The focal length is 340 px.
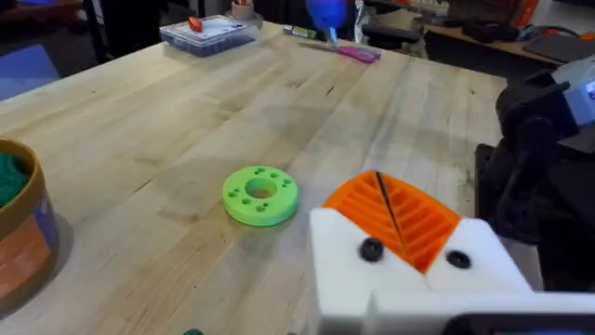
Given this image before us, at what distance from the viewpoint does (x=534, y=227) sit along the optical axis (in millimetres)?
401

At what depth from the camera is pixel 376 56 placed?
85.5 cm

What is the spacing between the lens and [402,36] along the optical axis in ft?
4.54

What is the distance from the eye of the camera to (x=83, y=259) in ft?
1.05

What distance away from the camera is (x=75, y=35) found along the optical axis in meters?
3.02

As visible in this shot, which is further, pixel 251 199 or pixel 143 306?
pixel 251 199

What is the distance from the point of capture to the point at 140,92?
0.59 meters

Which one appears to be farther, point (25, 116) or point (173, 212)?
point (25, 116)

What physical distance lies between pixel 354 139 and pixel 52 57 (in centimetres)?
299.1

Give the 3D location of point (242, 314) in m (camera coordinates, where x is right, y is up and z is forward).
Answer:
(-0.046, -0.125, 0.295)

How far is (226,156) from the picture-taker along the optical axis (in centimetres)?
47.2

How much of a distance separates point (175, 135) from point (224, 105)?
0.12m

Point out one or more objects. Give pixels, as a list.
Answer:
- clear box [207,32]
- white holder block [350,269]

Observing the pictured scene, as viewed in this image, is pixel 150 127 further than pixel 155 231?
Yes

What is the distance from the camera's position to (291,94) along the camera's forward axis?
649 millimetres

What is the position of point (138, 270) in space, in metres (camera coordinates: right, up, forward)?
(-0.147, -0.093, 0.318)

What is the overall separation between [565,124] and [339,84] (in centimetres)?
41.9

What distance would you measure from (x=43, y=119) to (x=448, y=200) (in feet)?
1.92
